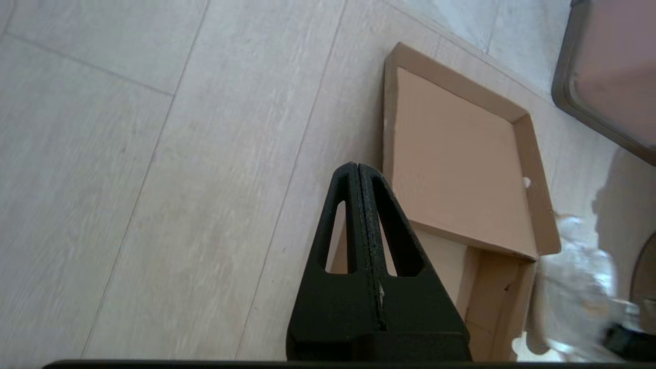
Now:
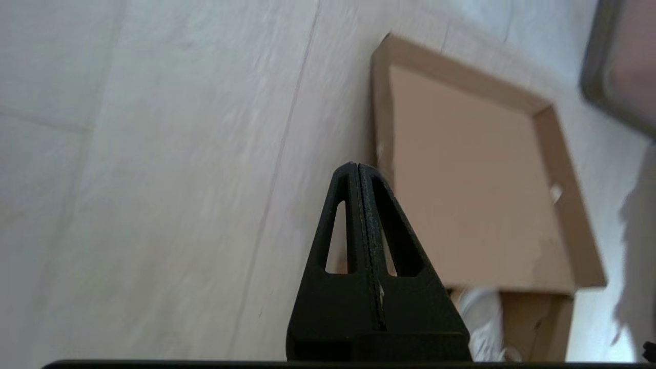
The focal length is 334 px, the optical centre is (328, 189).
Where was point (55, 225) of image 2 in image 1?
[146, 161]
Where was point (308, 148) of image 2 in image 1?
[328, 123]
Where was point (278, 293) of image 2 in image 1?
[300, 233]
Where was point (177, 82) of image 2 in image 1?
[236, 66]
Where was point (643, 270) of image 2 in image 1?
[614, 259]
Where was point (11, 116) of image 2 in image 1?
[127, 81]
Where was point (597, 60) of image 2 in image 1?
[565, 73]
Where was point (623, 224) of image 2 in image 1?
[596, 215]
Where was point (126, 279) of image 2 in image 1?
[190, 207]
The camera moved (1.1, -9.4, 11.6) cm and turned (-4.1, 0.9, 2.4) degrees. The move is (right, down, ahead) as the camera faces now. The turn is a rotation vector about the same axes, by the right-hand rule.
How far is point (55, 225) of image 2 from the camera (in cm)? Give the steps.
Same point in image 1: (146, 161)
Lens distortion: small
Without the rotation = (146, 161) rotated by (4.1, -0.9, -2.4) degrees = (136, 144)
Shift in x = 136 - 55 = 81 px
Pixels from centre = 136 - 328 = -192 px
Depth = (focal length × move right - pixels from centre × move ahead) / shift = (334 × 1.1 - (-192) × 11.6) / 81 = (367.4 - (-2227.2)) / 81 = 2594.6 / 81 = 32.0 cm
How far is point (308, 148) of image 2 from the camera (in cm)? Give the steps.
Same point in image 1: (328, 123)
Lens distortion: small
Without the rotation = (328, 123) rotated by (4.1, -0.9, -2.4) degrees = (319, 98)
Shift in y = 98 - 148 = -50 px
Pixels from centre = 98 - 189 = -91 px
Depth = (focal length × move down - pixels from centre × move ahead) / shift = (334 × (-9.4) - (-91) × 11.6) / (-50) = (-3139.6 - (-1055.6)) / (-50) = -2084 / (-50) = 41.7 cm
